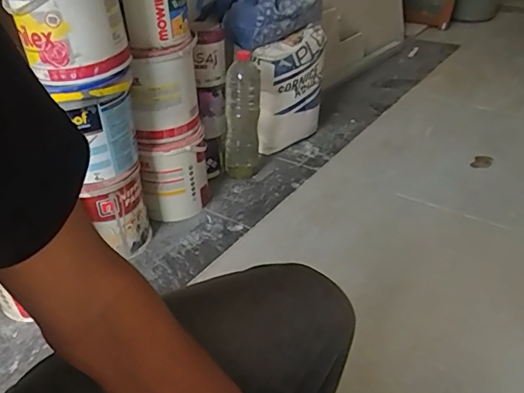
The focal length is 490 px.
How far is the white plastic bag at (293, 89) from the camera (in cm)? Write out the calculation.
Edges: (318, 24), (263, 155)
Physical span ≈ 38.3 cm
Span in pixels = √((318 − 263)² + (155 − 24)²) = 142 px
Distance from the camera = focal length × physical span / span in pixels = 490 × 38.3 / 142 = 132.2 cm
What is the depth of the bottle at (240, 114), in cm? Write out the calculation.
Edges: (242, 49), (240, 179)
Physical span ≈ 32.1 cm
Span in pixels = √((242 − 240)² + (179 − 49)²) = 130 px
Distance from the camera = focal length × physical span / span in pixels = 490 × 32.1 / 130 = 121.0 cm
